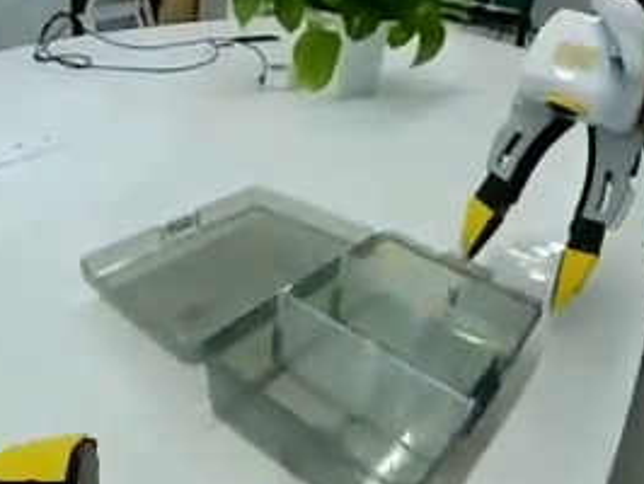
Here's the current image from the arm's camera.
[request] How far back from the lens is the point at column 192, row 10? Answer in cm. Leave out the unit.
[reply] 427.3
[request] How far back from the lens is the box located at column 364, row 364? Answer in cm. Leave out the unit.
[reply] 24.4
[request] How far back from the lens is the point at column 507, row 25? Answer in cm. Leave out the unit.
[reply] 192.0
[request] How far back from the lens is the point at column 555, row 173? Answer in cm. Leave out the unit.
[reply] 59.7
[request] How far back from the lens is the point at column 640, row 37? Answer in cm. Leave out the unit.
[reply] 20.9
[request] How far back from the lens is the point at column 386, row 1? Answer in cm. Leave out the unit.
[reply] 65.2
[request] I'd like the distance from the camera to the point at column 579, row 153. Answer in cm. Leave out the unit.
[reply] 68.6
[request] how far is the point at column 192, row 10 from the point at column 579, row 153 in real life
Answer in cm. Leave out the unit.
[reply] 440.4
